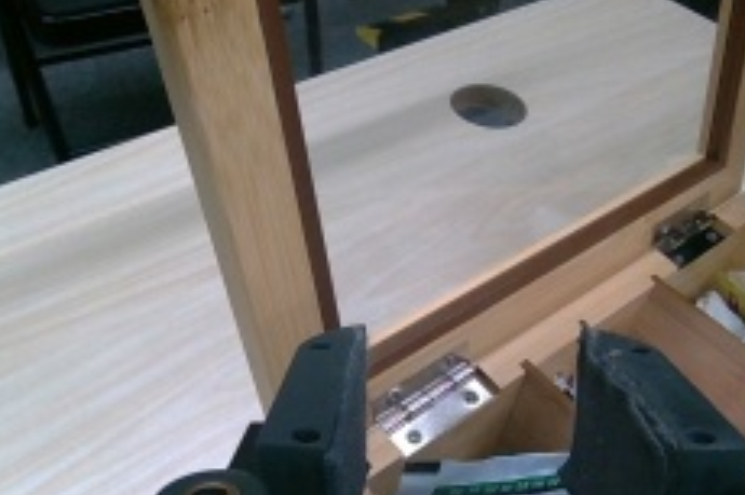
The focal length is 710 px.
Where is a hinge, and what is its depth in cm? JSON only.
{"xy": [425, 406], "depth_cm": 21.3}
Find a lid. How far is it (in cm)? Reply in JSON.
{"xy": [542, 105], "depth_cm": 27.9}
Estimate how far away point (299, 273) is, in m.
0.17
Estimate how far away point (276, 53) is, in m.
0.14
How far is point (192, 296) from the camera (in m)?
0.33
